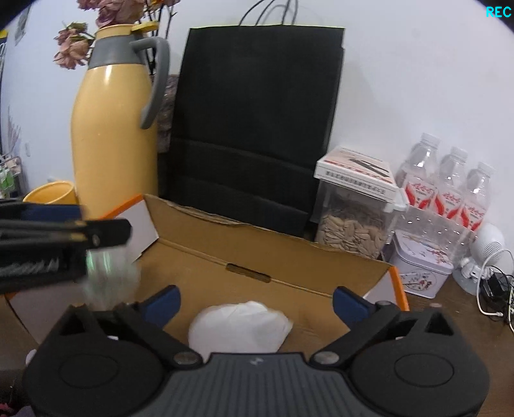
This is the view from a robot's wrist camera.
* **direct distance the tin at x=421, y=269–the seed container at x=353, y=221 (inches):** 5.0
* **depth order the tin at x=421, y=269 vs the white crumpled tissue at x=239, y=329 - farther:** tin
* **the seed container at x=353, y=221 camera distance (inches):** 11.9
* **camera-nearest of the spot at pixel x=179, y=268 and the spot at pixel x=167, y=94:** spot at pixel x=179, y=268
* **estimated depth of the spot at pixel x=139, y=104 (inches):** 9.7
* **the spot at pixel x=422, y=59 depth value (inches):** 9.6
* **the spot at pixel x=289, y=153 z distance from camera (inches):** 12.0
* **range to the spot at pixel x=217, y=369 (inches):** 2.0
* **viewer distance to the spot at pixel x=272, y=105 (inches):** 11.3
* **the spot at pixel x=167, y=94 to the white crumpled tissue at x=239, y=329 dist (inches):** 14.9
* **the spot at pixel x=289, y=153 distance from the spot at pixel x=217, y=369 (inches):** 11.6
